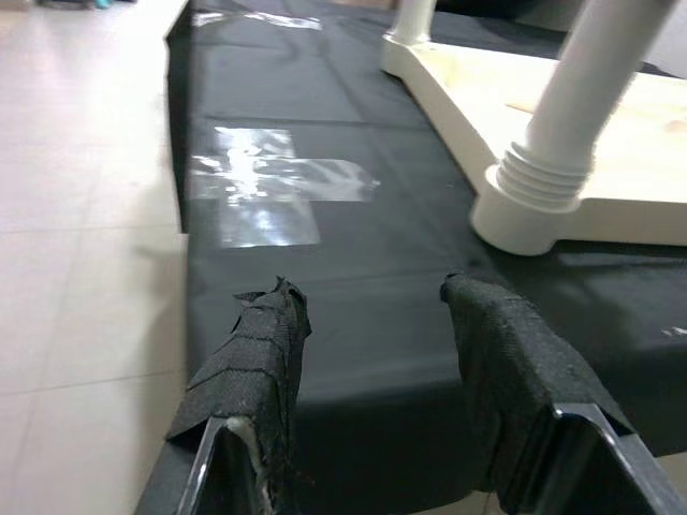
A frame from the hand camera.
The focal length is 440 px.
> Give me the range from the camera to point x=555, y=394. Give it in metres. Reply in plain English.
From the lens, point x=555, y=394 is about 0.061m away.
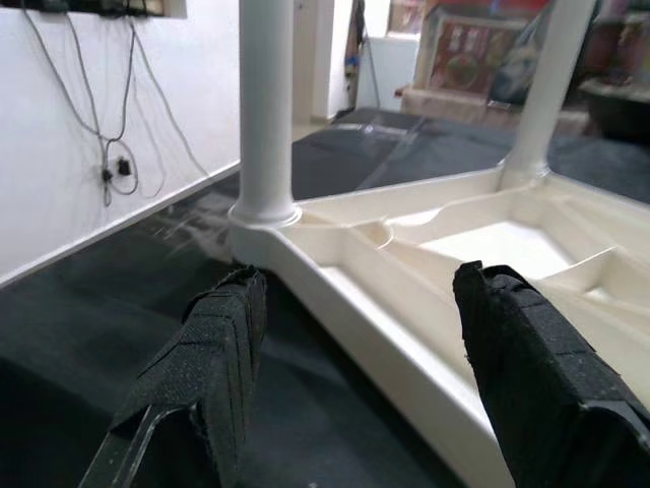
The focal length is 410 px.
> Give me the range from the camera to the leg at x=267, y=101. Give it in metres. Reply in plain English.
From the lens, the leg at x=267, y=101 is about 0.255m away.
